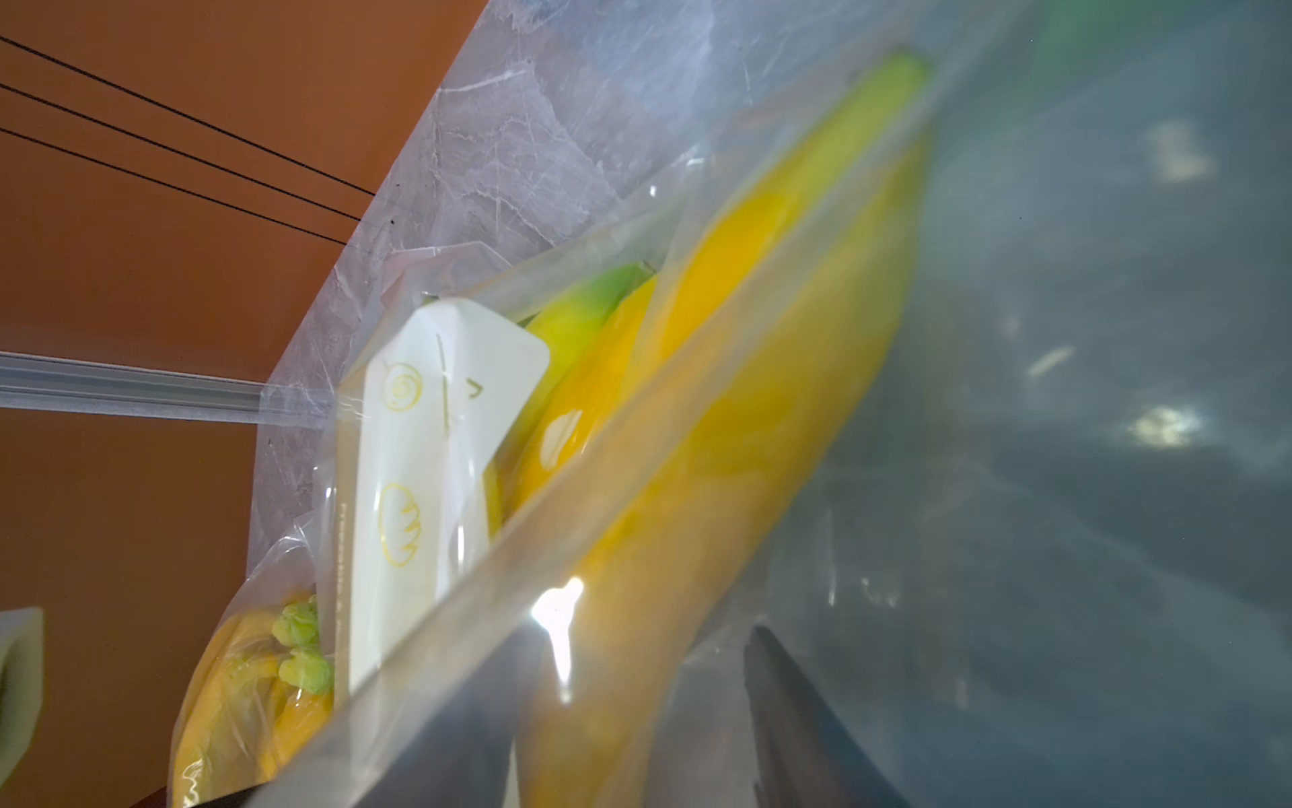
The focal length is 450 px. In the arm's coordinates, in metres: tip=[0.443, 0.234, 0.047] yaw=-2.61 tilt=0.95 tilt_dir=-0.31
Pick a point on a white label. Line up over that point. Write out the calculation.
White label: at (455, 374)
Spot straight below the gripper: (723, 619)
Offset right in the image ≈ -0.040 m
Offset up in the image ≈ 0.058 m
Image right, in the arm's axes = (cos(yaw), sin(yaw)) = (cos(-2.61), sin(-2.61)) = (-0.862, -0.507)
Image up, in the arm's axes = (-sin(yaw), cos(yaw)) = (0.507, -0.862)
Move = offset right × image right + offset up × image up = -0.040 × (-0.862, -0.507) + 0.058 × (0.507, -0.862) = (0.064, -0.030) m
Target = tip + move = (0.443, 0.234) + (0.064, -0.030) = (0.507, 0.204) m
Distance to move = √(0.064² + (-0.030)²) = 0.071 m
Lined up before moving (within 0.02 m)? 0.071 ≥ 0.02, so no
